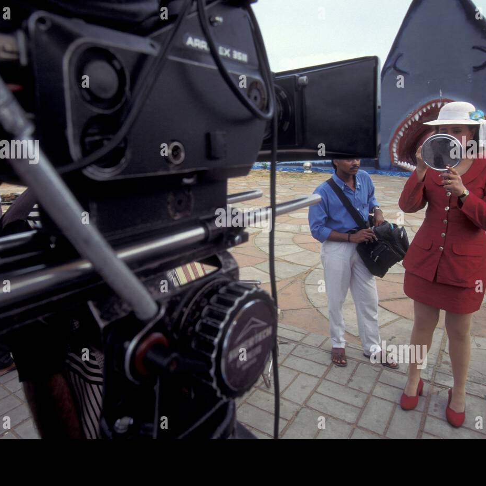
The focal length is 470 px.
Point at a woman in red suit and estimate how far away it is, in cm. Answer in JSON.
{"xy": [451, 249], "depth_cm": 259.2}
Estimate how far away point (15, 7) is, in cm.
102.3
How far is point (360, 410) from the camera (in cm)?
283.8
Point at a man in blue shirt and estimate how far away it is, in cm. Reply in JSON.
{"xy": [347, 257], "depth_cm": 327.8}
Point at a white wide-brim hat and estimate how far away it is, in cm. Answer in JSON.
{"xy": [455, 115], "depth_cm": 252.6}
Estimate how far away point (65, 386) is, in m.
1.55
